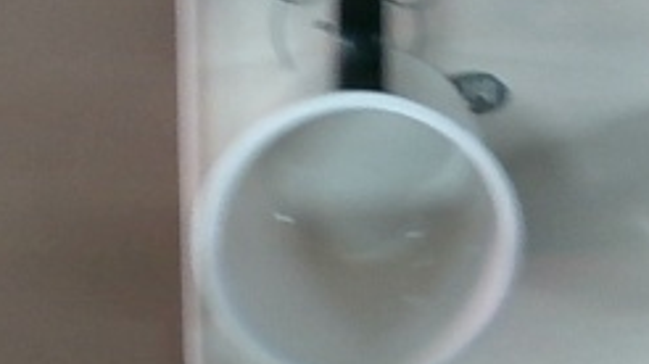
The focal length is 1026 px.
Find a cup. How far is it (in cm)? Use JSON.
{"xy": [357, 243], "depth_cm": 38.9}
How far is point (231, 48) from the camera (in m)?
0.37
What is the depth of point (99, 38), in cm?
37.2
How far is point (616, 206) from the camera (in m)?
0.39
